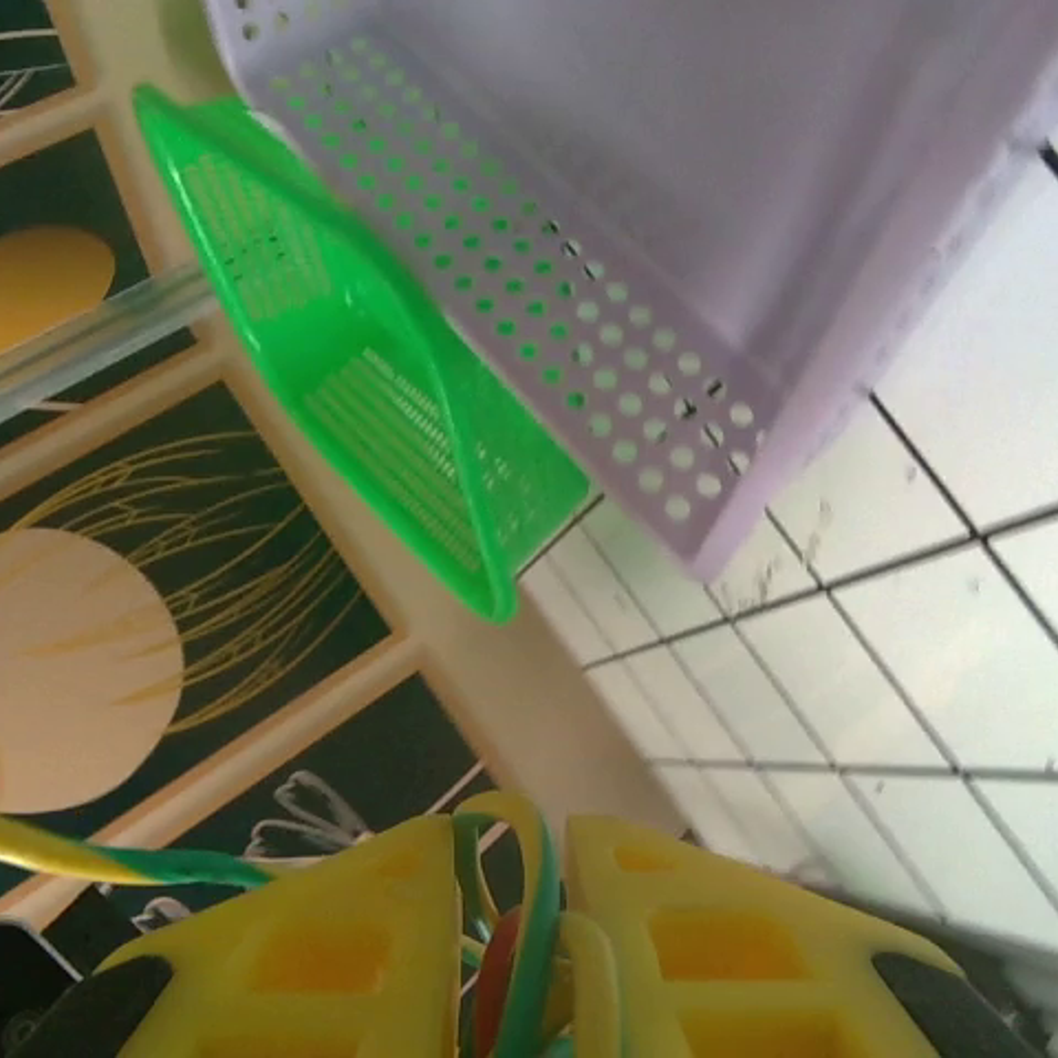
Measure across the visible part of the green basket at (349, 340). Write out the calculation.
Physical span ~ 37.1 cm
Edge pixels: (135, 96), (530, 553)
Span in the image = sqrt((530 - 135)**2 + (553 - 96)**2) = 604 px
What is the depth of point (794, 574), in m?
0.407
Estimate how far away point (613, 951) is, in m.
0.064
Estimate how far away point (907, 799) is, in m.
0.434
